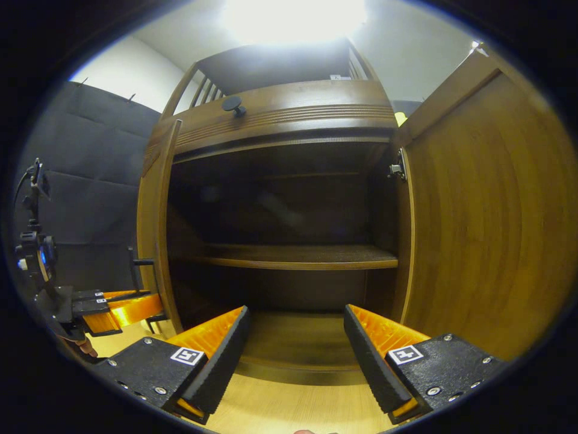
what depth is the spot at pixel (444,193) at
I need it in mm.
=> 144 mm.
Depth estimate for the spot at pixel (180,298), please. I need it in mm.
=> 461 mm.
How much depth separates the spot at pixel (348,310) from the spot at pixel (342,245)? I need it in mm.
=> 382 mm.
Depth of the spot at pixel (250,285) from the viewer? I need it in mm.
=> 675 mm.
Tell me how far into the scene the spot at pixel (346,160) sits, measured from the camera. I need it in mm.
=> 389 mm.
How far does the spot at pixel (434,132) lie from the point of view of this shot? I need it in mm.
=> 142 mm.
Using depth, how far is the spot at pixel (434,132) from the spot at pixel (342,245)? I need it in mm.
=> 416 mm.
